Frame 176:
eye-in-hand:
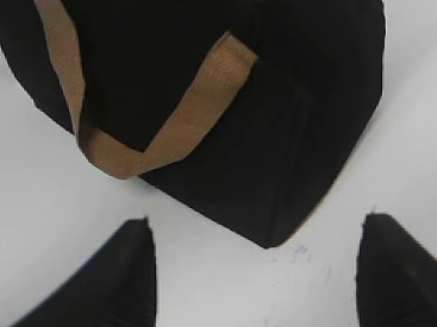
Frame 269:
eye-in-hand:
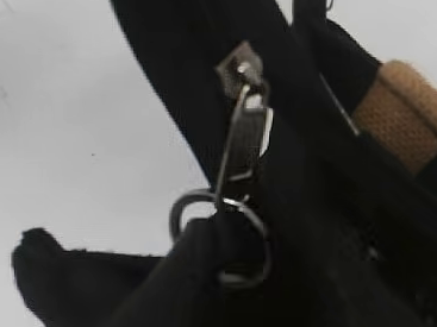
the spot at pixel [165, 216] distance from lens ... 13.3 inches
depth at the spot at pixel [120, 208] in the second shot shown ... 13.4 inches
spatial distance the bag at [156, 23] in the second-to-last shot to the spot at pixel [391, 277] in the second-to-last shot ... 10.2 inches
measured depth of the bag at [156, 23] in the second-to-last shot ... 12.9 inches
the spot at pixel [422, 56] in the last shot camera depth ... 14.2 inches
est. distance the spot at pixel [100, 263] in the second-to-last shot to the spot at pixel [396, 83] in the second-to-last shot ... 17.3 inches
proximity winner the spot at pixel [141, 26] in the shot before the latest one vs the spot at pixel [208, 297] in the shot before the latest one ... The spot at pixel [141, 26] in the shot before the latest one
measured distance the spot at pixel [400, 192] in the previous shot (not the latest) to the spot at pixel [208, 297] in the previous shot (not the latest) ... 6.8 inches
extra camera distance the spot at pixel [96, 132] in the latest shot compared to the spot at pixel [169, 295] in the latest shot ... 10.7 inches
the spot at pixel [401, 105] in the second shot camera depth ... 5.8 inches
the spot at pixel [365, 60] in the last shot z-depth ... 6.0 inches
